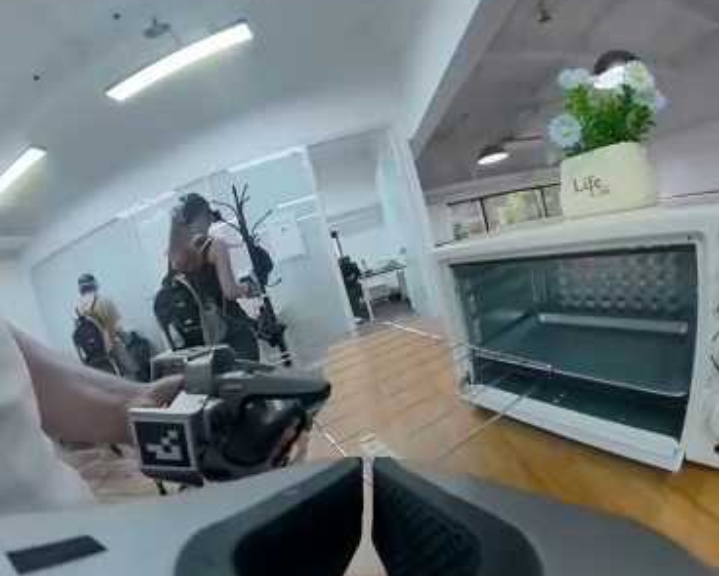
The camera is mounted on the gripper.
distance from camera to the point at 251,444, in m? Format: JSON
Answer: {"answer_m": 0.235}
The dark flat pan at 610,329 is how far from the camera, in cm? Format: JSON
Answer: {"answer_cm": 40.4}
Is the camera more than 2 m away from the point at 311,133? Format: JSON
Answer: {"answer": true}
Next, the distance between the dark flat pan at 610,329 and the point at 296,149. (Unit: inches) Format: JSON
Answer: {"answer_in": 124.9}
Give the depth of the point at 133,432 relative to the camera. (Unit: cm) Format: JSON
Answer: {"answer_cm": 18.8}
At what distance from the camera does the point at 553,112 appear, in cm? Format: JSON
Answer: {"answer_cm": 396.2}
